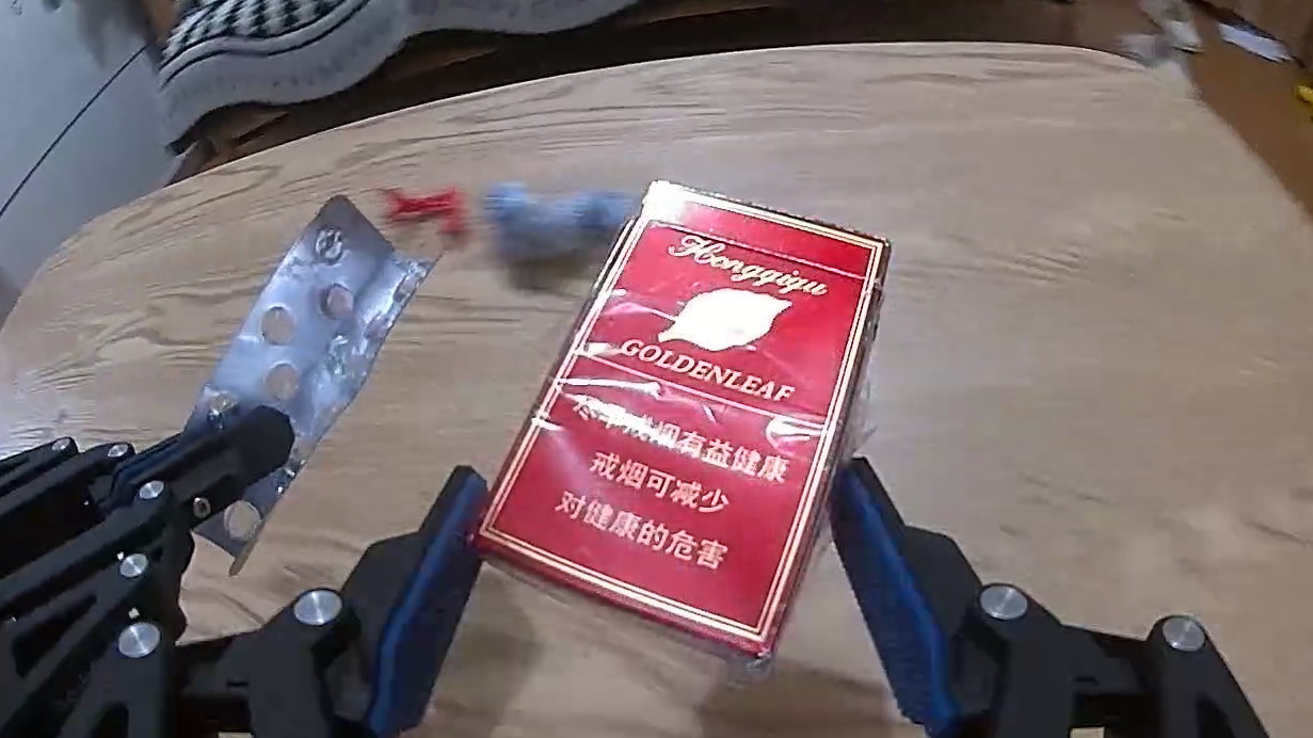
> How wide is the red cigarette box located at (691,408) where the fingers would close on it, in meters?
Around 0.054 m across.
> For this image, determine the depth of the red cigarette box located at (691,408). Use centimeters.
About 11.3 cm from the camera.
